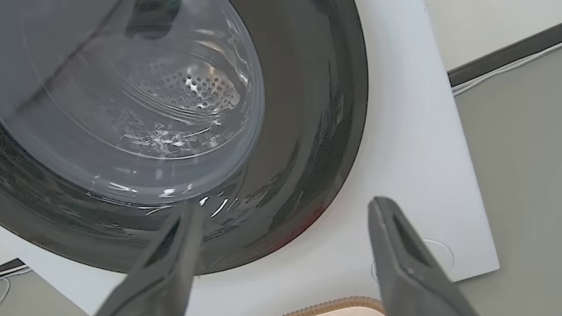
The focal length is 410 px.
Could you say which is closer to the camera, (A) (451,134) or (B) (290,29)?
(B) (290,29)

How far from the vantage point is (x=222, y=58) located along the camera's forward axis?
1.324 ft

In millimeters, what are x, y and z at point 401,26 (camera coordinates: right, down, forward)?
(108, -117, 358)

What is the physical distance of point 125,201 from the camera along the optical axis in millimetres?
489

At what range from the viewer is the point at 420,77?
383 mm

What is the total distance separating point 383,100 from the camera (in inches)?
15.68

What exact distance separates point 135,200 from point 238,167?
0.141m

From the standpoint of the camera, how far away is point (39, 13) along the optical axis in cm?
37.3

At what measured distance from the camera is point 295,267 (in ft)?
1.792

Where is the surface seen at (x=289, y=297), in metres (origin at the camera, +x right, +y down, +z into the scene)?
(0.012, 0.200, 0.585)

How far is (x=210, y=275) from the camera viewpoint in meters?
0.560

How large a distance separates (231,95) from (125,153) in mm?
157

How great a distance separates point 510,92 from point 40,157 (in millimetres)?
838

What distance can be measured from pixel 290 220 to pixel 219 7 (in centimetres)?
23.6

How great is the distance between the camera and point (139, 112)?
1.491ft

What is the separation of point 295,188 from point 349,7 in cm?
19.4

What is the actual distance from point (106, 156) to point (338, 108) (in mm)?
288

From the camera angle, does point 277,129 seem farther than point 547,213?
No

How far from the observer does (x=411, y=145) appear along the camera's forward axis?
0.426 m

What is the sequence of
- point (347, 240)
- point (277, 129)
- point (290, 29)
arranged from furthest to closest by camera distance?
point (347, 240) > point (277, 129) > point (290, 29)

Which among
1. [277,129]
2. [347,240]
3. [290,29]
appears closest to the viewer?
[290,29]

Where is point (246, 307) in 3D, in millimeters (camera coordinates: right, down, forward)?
(-50, 221, 604)

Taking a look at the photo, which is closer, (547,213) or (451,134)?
(451,134)
